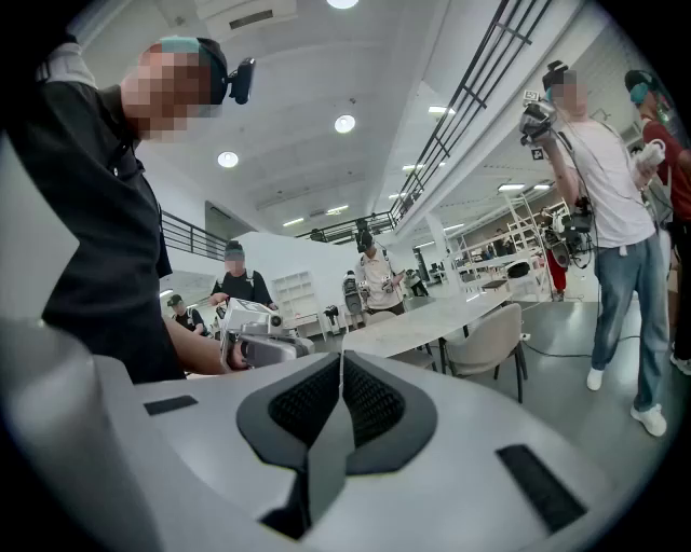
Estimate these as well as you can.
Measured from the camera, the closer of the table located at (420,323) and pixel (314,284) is the table located at (420,323).
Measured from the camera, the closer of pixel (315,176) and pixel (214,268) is pixel (214,268).
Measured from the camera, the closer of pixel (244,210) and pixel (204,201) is pixel (204,201).
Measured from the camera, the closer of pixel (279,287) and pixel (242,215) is pixel (279,287).
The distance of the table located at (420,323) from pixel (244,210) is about 7.31m.
